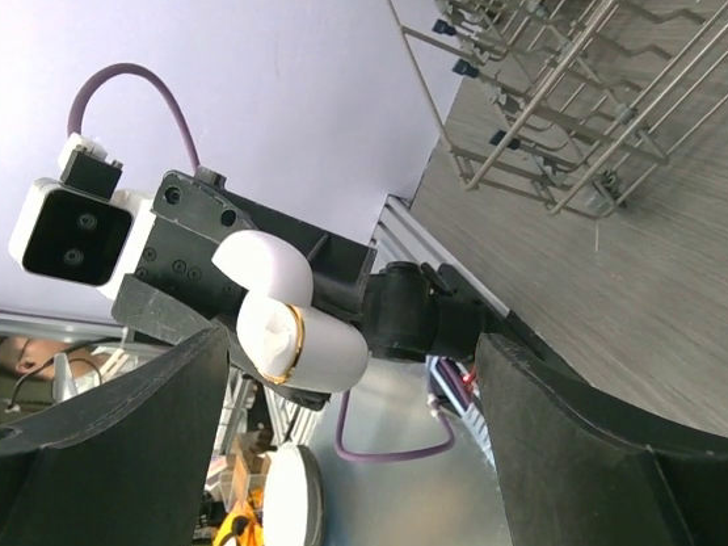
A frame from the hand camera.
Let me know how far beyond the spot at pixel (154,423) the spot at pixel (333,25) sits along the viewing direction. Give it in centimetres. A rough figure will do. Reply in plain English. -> Along the optical axis, the spot at pixel (333,25) lies beyond the spot at pixel (154,423) by 55 centimeters.
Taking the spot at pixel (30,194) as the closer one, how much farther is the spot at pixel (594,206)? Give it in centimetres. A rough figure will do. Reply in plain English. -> Depth-wise, the spot at pixel (594,206) exceeds the spot at pixel (30,194) by 17 centimeters.
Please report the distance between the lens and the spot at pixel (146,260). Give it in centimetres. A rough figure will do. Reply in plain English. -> In camera coordinates, the spot at pixel (146,260) has a depth of 24 centimeters.
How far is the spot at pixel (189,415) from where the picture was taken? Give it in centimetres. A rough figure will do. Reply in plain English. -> From the lens, the spot at pixel (189,415) is about 11 centimeters away.
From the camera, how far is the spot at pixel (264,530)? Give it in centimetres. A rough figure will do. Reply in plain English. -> The camera sees the spot at pixel (264,530) at a depth of 85 centimeters.
